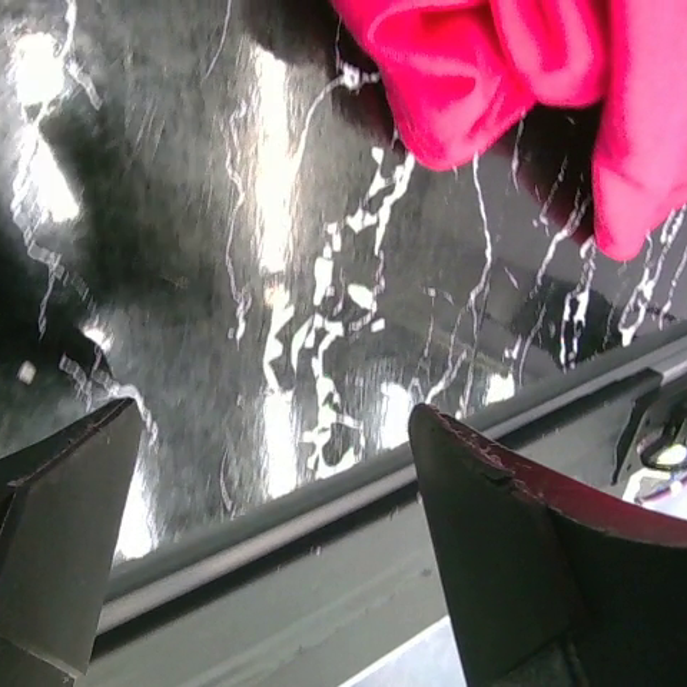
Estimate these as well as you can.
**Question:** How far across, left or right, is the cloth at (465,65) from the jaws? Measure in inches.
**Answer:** 1.8 right

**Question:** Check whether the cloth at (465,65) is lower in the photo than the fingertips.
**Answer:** no

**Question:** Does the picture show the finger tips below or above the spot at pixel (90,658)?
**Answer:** above

